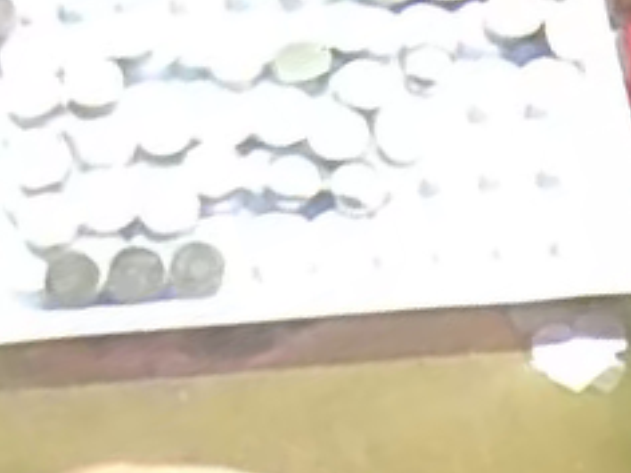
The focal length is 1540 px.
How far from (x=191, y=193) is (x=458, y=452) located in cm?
7.0

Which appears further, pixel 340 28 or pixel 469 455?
pixel 340 28

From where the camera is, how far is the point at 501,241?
0.30 meters

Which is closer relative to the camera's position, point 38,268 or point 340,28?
point 38,268

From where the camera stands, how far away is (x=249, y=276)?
0.961 ft

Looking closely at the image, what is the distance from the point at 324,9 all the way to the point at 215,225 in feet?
0.19

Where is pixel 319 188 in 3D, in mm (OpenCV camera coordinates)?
(1, -9, 295)

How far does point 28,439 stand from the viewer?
28.1cm

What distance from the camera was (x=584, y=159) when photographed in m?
0.30

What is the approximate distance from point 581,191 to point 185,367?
84 millimetres

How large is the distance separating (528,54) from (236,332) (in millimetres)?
83

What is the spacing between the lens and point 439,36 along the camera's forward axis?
317 mm

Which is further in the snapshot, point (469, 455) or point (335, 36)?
point (335, 36)

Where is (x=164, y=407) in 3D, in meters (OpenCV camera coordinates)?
(-0.028, 0.032, 0.284)

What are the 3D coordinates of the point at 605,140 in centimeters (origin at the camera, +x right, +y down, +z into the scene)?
(5.8, -1.9, 30.6)

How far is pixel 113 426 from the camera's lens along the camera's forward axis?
282mm

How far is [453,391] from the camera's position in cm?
28.9

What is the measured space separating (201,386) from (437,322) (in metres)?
0.05

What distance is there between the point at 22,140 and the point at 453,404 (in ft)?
0.32

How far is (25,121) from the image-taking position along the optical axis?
302 millimetres

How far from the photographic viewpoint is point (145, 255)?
11.19 inches
